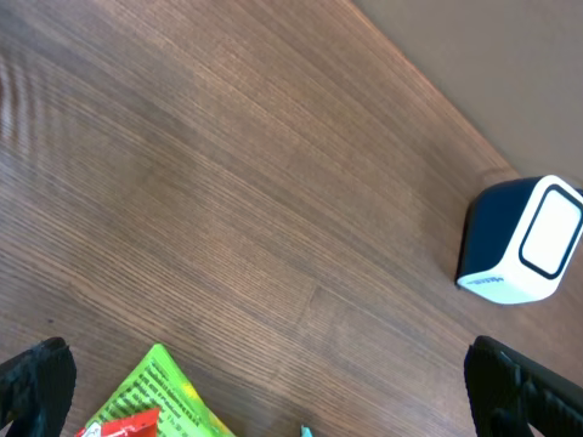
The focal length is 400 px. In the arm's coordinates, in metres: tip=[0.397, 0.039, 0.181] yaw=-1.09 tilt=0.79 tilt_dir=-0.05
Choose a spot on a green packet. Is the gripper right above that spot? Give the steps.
Green packet: at (156, 386)
Where the gripper would land: (135, 319)
Offset right in the image ≈ 0.009 m
Offset up in the image ≈ -0.037 m
Image right, in the arm's axes = (cos(yaw), sin(yaw)) = (cos(-1.09), sin(-1.09)) = (0.462, -0.887)
Image up, in the arm's axes = (-sin(yaw), cos(yaw)) = (0.887, 0.462)
Move = offset right × image right + offset up × image up = 0.009 × (0.462, -0.887) + (-0.037) × (0.887, 0.462) = (-0.029, -0.025) m
Goal = tip + move = (0.397, 0.039) + (-0.029, -0.025) = (0.368, 0.014) m
Length of the move = √((-0.029)² + (-0.025)²) = 0.038 m
Lined up (within 0.02 m)? 0.038 ≥ 0.02, so no
